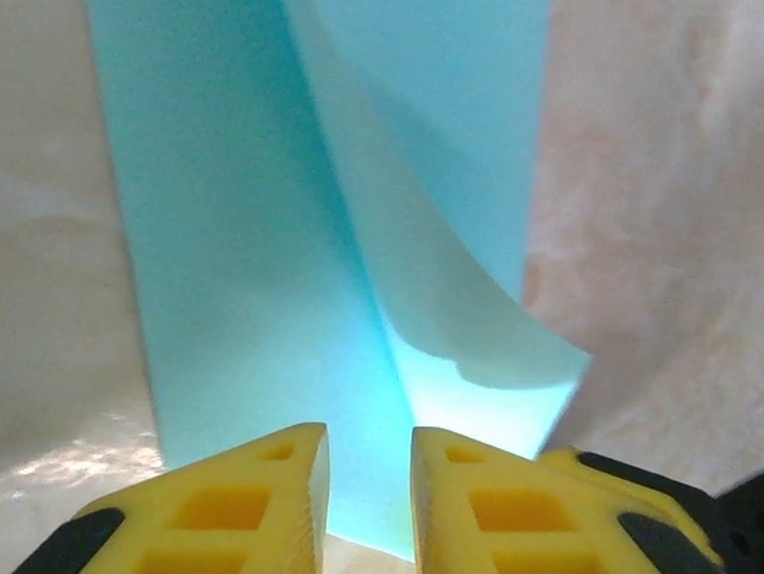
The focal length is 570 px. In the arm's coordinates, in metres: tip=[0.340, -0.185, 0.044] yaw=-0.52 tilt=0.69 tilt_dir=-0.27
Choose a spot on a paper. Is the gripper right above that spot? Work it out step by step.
Paper: pixel (246, 213)
Where the gripper would land: (277, 378)
Gap right in the image: about -0.004 m
Gap up in the image: about 0.036 m
Image right, in the arm's axes = (cos(yaw), sin(yaw)) = (cos(-0.52), sin(-0.52)) = (0.868, -0.497)
Image up, in the arm's axes = (-sin(yaw), cos(yaw)) = (0.497, 0.868)
Move = gap right * image right + gap up * image up = -0.004 * (0.868, -0.497) + 0.036 * (0.497, 0.868) = (0.014, 0.033) m
Target = tip + move = (0.340, -0.185) + (0.014, 0.033) = (0.354, -0.152) m
Distance to move = sqrt(0.014^2 + 0.033^2) = 0.036 m
Lined up (within 0.02 m)? 0.036 >= 0.02, so no
